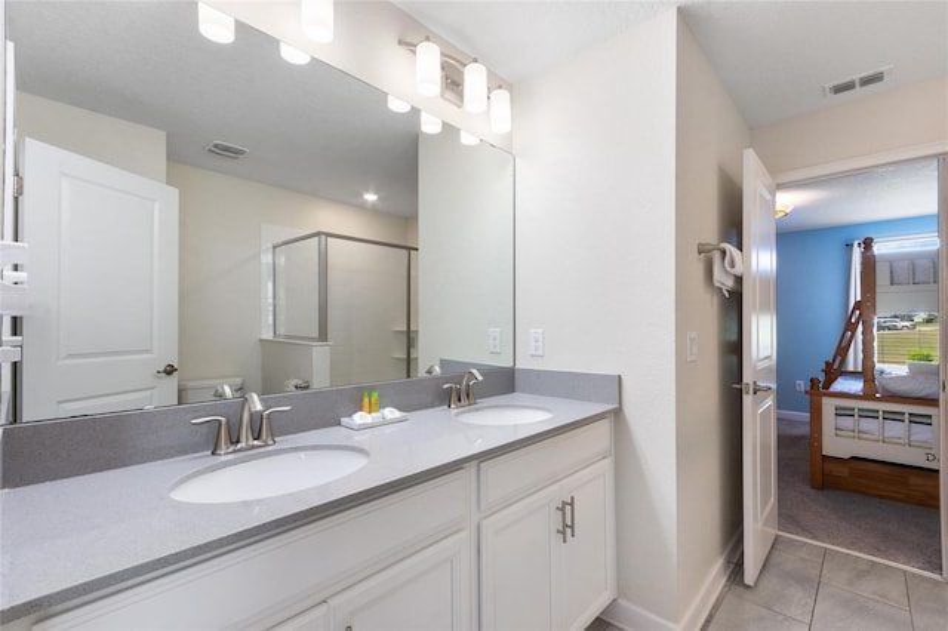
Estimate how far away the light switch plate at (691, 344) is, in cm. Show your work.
Edge pixels: (692, 331), (692, 361)
Real size ≈ 11.7 cm
Size in the image = 361 - 331 = 30 px
Focal length ≈ 440 px
Depth = focal length × real size / size in the image = 440 × 11.7 / 30 = 171.6 cm
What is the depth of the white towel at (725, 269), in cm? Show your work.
Edge pixels: (727, 242), (727, 295)
Real size ≈ 22.5 cm
Size in the image = 295 - 242 = 53 px
Depth = focal length × real size / size in the image = 440 × 22.5 / 53 = 186.8 cm
